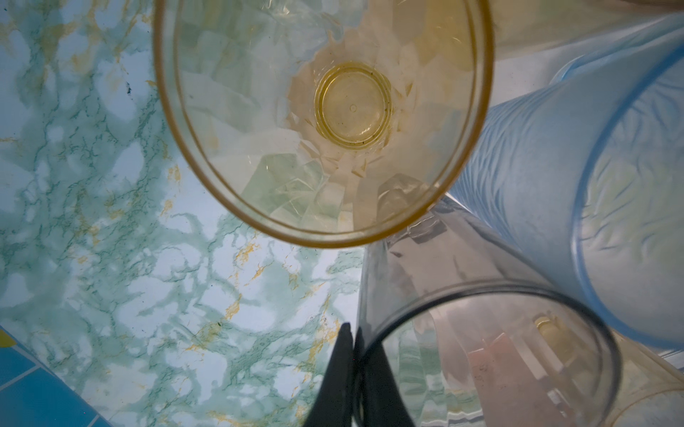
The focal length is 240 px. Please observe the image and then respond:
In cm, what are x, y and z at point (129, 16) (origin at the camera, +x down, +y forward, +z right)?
(-13.3, 18.3, -17.2)

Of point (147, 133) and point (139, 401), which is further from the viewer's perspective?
point (139, 401)

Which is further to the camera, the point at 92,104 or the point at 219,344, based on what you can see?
the point at 219,344

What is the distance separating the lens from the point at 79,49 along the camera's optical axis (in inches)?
7.54

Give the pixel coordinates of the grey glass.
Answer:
(480, 351)

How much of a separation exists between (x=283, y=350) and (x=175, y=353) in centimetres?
12.9

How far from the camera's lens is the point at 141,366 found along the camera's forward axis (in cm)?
28.5

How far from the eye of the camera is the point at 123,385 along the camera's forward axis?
0.29 metres

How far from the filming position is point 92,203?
229 millimetres

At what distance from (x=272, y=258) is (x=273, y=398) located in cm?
18.0

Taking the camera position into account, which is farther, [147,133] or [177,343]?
[177,343]

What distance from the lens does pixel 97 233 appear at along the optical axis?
0.24 m

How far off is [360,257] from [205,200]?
0.507 ft

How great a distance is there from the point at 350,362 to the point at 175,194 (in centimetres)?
22.8

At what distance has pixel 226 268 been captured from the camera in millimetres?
242

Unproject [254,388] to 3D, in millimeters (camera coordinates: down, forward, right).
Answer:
(210, 286, -119)

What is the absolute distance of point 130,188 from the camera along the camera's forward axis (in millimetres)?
223

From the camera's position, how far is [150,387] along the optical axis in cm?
29.4
